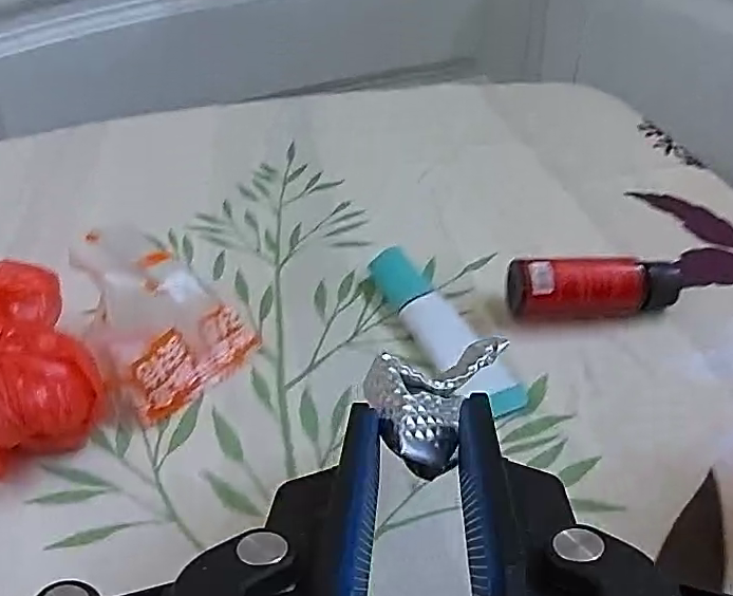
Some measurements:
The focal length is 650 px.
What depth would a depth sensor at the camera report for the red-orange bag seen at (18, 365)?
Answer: 17.8 cm.
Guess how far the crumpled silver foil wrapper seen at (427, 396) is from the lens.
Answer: 13.0 cm.
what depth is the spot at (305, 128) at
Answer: 38.6 cm.
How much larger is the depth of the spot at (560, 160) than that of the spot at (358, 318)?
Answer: 10.3 cm.
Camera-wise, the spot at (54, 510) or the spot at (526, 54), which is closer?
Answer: The spot at (54, 510).
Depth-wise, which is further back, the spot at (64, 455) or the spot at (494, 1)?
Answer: The spot at (494, 1).
